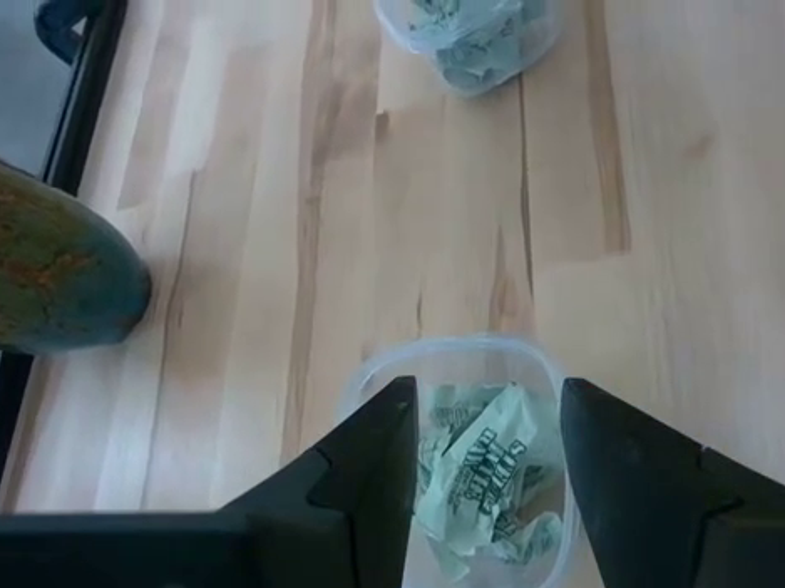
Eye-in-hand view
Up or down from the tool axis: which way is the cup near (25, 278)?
Down
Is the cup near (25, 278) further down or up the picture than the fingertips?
Up
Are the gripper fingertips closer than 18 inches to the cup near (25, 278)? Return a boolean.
True
